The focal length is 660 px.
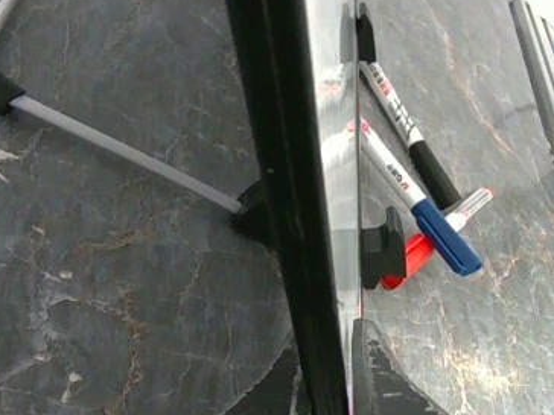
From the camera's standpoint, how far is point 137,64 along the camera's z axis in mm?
271

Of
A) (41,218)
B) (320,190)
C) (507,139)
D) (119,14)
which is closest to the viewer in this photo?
(320,190)

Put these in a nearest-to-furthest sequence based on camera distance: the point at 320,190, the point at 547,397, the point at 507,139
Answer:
the point at 320,190
the point at 547,397
the point at 507,139

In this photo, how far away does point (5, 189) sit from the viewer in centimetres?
20.1

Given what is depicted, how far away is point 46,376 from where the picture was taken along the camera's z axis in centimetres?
17.4

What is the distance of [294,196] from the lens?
2.58 inches

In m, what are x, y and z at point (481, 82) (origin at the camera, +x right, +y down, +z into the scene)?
(0.163, -0.099, 0.517)

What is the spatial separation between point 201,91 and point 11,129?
0.090m

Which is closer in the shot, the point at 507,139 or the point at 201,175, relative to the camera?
the point at 201,175

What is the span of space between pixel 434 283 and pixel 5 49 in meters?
0.202

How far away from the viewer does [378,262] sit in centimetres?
25.6

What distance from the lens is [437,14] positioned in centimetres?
54.2

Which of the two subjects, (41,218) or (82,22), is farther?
(82,22)

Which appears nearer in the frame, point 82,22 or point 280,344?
point 280,344

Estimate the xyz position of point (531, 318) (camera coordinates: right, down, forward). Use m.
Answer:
(0.140, 0.061, 0.347)

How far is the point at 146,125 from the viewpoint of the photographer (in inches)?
9.96

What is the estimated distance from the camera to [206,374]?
203mm

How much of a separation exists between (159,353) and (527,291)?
0.242 m

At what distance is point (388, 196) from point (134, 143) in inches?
5.23

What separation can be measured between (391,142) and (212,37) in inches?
4.40

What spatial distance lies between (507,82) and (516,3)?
267mm

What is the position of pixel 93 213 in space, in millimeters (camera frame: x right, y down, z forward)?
(-57, 2, 214)

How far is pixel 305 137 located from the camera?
0.202 ft
